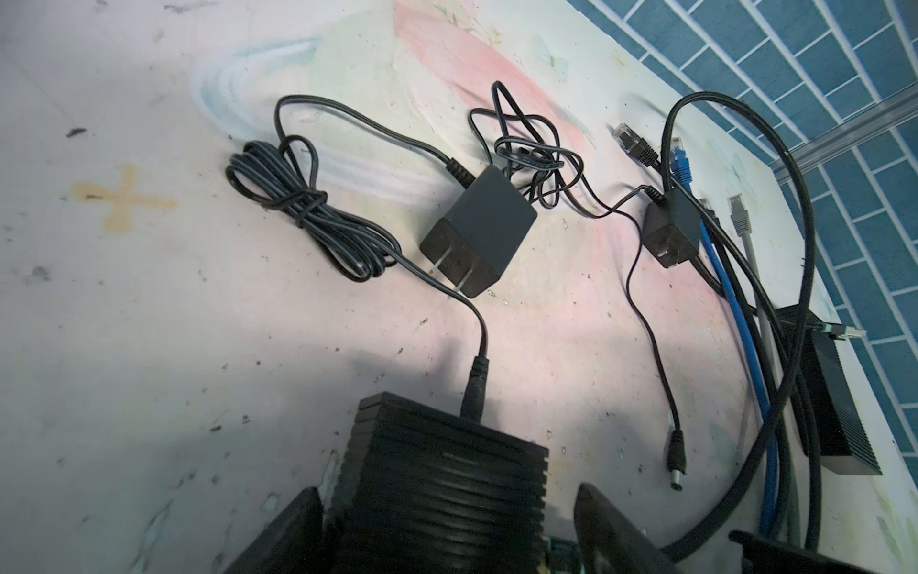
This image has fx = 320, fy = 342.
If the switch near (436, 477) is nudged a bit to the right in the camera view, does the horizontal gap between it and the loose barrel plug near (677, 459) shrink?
yes
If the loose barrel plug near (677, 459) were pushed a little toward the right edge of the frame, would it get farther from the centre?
yes
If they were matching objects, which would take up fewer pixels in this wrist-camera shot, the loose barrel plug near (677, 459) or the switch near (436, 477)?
the loose barrel plug
